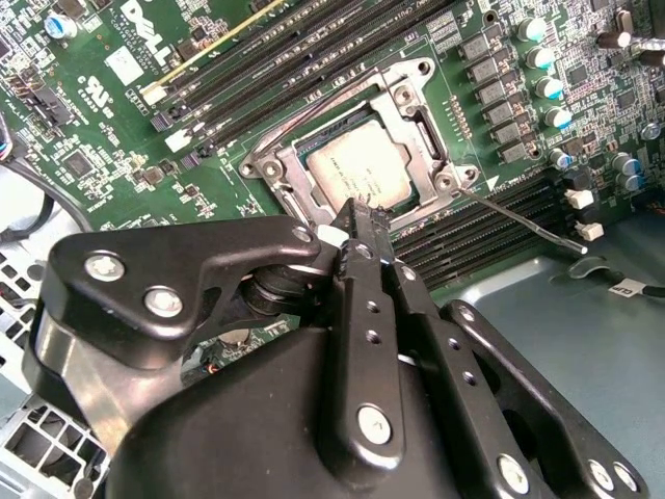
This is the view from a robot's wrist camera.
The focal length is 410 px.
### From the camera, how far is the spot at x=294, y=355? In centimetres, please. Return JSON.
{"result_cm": 8.0}

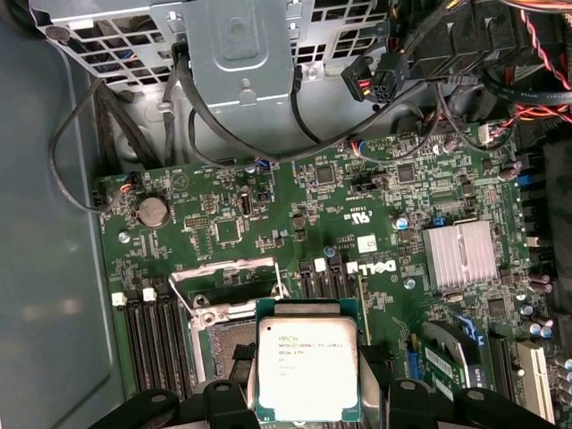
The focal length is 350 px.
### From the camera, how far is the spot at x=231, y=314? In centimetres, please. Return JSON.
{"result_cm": 24.2}

